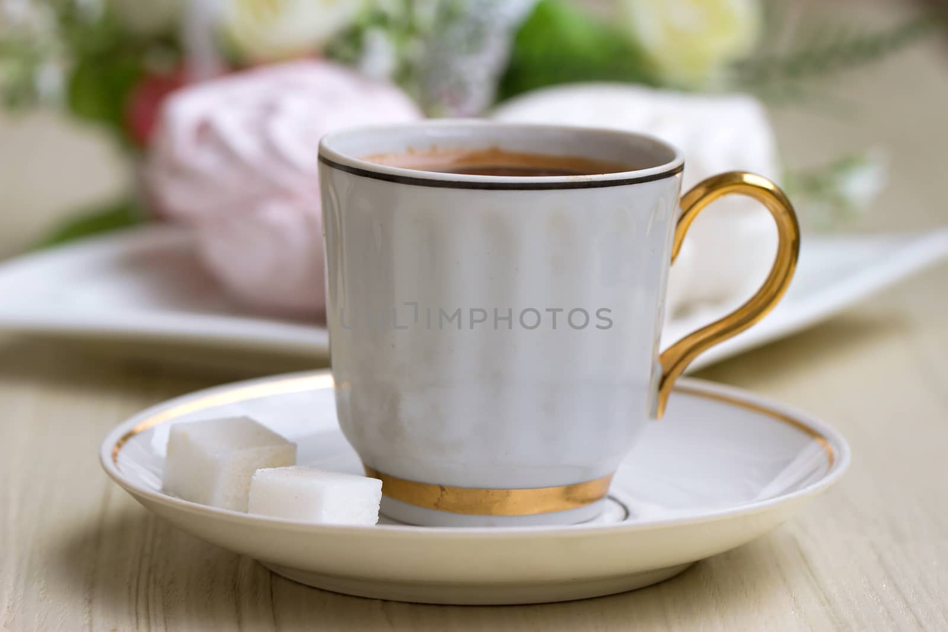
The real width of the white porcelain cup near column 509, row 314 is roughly 6.9 centimeters.
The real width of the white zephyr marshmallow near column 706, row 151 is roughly 5.9 centimeters.
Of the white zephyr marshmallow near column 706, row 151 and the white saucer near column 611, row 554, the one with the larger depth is the white zephyr marshmallow.
